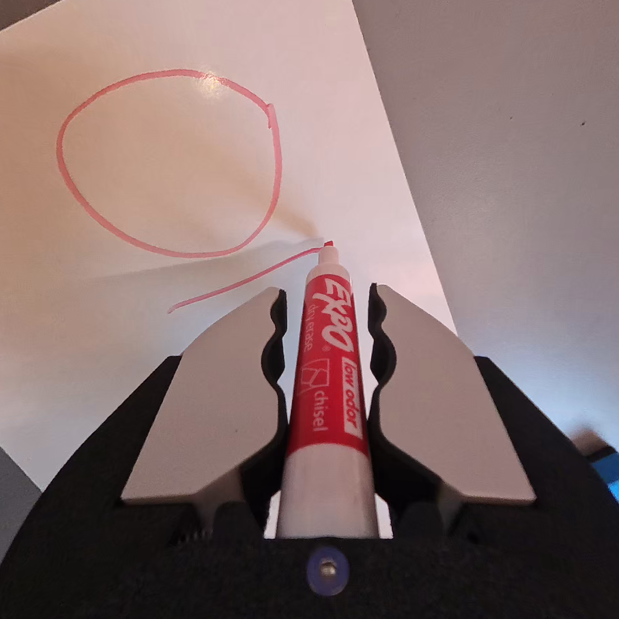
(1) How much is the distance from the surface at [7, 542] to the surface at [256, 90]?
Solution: 10.6 inches
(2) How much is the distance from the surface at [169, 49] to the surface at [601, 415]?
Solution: 10.7 inches
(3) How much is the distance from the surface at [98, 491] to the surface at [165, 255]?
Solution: 4.5 inches
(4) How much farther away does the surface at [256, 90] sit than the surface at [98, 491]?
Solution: 3.1 inches
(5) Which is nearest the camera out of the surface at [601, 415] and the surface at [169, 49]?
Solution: The surface at [169, 49]
